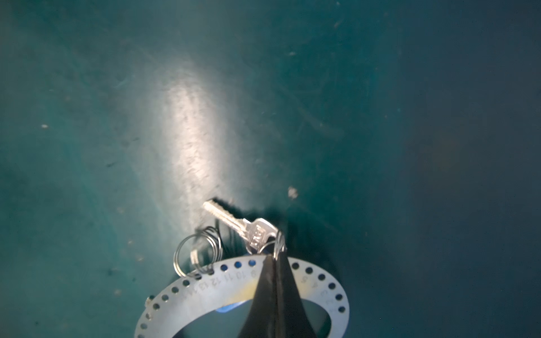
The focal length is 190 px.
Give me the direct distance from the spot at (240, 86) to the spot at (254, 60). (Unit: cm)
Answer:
1.6 centimetres
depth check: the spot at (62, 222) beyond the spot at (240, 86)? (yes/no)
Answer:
Yes
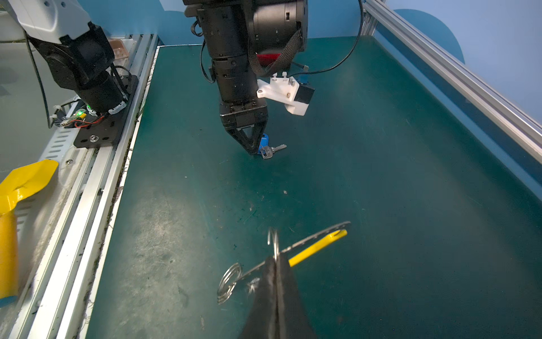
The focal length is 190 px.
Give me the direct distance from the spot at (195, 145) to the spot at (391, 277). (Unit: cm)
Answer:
37.7 centimetres
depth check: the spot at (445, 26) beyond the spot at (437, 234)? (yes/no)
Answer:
Yes
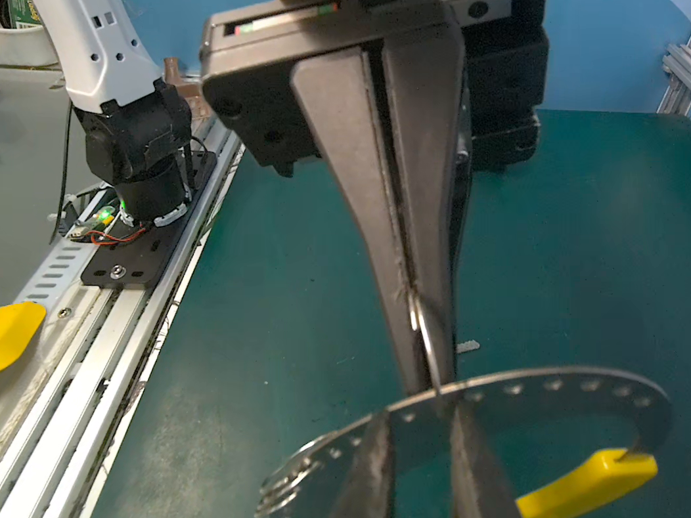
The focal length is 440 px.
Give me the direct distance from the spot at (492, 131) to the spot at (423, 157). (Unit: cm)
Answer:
5.1 centimetres
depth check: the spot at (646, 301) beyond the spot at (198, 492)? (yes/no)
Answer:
Yes
